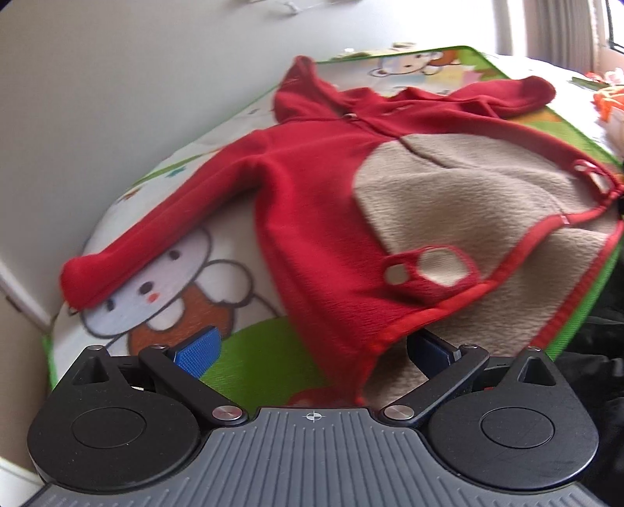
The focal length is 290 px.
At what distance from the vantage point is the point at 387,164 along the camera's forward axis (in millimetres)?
266

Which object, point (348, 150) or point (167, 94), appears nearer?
point (348, 150)

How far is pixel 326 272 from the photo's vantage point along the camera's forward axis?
0.573 ft

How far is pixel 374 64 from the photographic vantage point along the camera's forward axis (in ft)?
2.34

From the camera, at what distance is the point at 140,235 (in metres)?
0.25

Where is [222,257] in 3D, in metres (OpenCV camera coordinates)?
(-0.082, 0.001, 0.259)

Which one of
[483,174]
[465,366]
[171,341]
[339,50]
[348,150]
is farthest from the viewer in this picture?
[339,50]

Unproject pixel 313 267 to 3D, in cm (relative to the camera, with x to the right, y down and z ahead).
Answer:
(0.1, 0.7, 17.9)

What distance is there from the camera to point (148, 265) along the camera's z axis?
0.27m

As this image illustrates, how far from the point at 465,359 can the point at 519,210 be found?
0.353 ft

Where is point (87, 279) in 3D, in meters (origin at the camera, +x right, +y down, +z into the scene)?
(-0.213, 0.022, 0.214)

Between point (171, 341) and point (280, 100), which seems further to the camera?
point (280, 100)

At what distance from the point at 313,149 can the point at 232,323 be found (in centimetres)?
19.1

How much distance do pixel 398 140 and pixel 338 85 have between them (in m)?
0.53

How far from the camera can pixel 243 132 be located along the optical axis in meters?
0.73

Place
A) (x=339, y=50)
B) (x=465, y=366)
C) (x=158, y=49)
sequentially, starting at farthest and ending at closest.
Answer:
(x=339, y=50) → (x=158, y=49) → (x=465, y=366)

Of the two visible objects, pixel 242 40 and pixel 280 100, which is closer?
pixel 280 100

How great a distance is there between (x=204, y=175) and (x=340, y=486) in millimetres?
316

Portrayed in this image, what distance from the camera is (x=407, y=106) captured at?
368 millimetres

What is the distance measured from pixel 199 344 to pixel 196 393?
44 mm

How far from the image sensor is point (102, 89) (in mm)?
679

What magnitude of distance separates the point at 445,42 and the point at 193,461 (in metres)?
1.65

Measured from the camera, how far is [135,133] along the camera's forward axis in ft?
2.73
